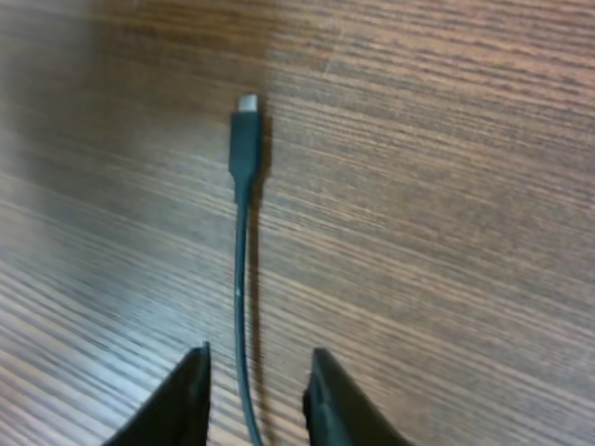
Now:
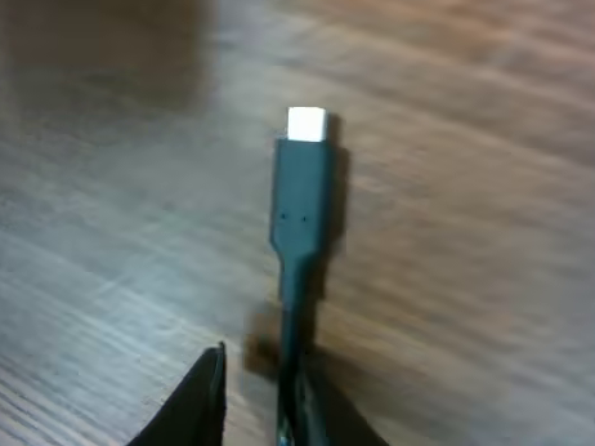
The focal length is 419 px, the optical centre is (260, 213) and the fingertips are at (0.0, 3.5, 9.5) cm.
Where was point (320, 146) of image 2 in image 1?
[255, 114]
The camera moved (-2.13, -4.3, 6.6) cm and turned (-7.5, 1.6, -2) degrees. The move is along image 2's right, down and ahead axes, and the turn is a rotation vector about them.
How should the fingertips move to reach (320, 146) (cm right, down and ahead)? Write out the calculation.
Match in image 1: (255, 114)
Lens distortion: small
With the camera's turn undone = (255, 114) rotated by (7.5, -1.6, 2) degrees = (247, 53)
Disparity in y = 53 − 146 = -93 px
Pixels from centre = 53 − 213 = -160 px
Depth = (focal length × move down − pixels from centre × move ahead) / disparity = (419 × (-4.3) − (-160) × 6.6) / (-93) = (-1801.7 − (-1056)) / (-93) = -745.7 / (-93) = 8.0 cm
Right of the camera = (x − centre x) × depth / focal length = (320 − 260) × 8.0 / 419 = 1.1 cm
Down from the camera = (y − centre y) × depth / focal length = (146 − 213) × 8.0 / 419 = -1.3 cm
Offset = (right, down, depth) − fingertips = (1.1, -1.3, 8.0) − (0.0, 3.5, 9.5) = (1.1, -4.8, -1.5) cm
Would closing now pinch that exact spot? no
